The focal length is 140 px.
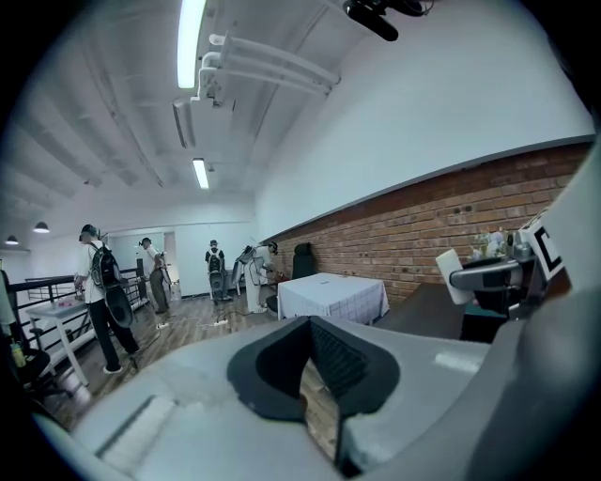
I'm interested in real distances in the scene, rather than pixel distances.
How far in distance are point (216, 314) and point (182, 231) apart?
8.031 feet

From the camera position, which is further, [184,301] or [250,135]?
[184,301]

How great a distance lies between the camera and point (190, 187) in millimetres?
3197

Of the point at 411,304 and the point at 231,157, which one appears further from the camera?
the point at 231,157

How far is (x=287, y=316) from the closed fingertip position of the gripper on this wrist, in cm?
129.9

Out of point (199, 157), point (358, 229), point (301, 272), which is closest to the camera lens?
point (358, 229)

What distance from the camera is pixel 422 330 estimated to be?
356mm

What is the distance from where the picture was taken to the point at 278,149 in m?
2.293

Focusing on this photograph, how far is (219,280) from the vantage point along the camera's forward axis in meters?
2.956

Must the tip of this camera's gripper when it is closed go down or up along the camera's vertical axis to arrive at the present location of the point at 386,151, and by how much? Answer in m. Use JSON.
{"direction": "up", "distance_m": 0.670}

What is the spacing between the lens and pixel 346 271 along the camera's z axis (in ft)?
4.518

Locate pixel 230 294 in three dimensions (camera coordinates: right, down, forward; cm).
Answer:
(-186.2, 129.5, 328.5)

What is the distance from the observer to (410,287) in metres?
0.838

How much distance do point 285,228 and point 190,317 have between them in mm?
2405

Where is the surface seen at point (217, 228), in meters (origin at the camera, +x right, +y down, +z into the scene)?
(-2.345, -0.416, 3.515)

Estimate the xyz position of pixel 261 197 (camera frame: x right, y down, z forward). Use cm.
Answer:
(-104.0, -115.1, 335.2)

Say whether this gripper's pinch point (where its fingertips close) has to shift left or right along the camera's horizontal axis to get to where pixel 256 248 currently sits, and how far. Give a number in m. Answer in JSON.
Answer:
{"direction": "left", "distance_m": 0.800}

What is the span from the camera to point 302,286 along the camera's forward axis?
1215 millimetres

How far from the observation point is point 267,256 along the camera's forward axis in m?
2.421

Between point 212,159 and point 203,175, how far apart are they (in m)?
0.385

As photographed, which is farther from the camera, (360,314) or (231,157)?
(231,157)

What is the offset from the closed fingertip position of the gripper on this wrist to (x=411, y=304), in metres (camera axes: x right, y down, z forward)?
(0.507, 0.236, 0.438)

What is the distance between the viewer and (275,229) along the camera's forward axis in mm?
2633

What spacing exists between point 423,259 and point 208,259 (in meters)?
3.695

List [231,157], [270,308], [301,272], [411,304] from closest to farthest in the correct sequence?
[411,304]
[270,308]
[301,272]
[231,157]

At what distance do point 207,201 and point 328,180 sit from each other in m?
3.645

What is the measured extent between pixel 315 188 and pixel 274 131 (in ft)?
4.765
